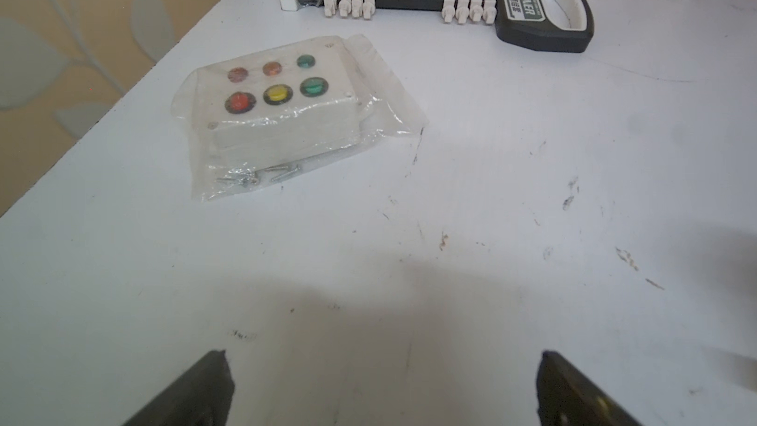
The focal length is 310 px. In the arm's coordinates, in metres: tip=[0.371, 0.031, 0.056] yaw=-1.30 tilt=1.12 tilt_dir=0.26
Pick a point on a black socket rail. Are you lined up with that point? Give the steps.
Black socket rail: pixel (436, 0)
Where the gripper would land, going straight down: (380, 389)
Gap right in the image ≈ 0.049 m
Gap up in the image ≈ 0.284 m
Image right, in the arm's axes = (cos(yaw), sin(yaw)) = (cos(-1.30), sin(-1.30)) = (0.267, -0.964)
Image up, in the arm's axes = (-sin(yaw), cos(yaw)) = (0.964, 0.267)
Move = gap right × image right + gap up × image up = 0.049 × (0.267, -0.964) + 0.284 × (0.964, 0.267) = (0.287, 0.029) m
Goal = tip + move = (0.371, 0.031) + (0.287, 0.029) = (0.658, 0.060) m
Distance to move = √(0.287² + 0.029²) = 0.288 m
Lined up (within 0.02 m)? 0.288 ≥ 0.02, so no
